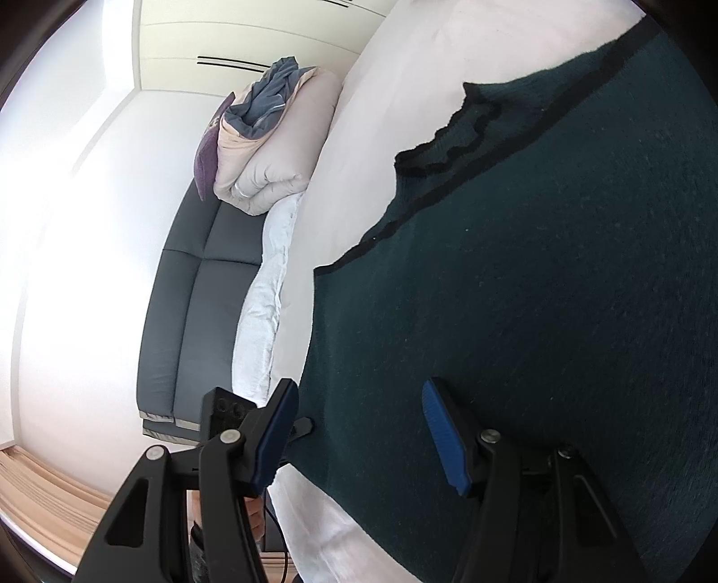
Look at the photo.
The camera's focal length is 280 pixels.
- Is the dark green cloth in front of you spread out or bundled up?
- Mostly spread out
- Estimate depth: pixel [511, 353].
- 0.10 metres.
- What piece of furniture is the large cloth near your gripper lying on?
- A bed with a white sheet
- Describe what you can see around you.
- A dark green cloth with a black edge is spread over a white sheet on a bed, with a bunched corner along one side. Beyond it are a white pillow, a heap of pale, grey and purple bedding, and a dark grey padded panel against a white wall. Gripper jaws with blue pads are in the foreground, and part of a hand is visible near the lower left.
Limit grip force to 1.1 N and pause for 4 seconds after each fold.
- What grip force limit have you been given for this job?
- 1.1 N
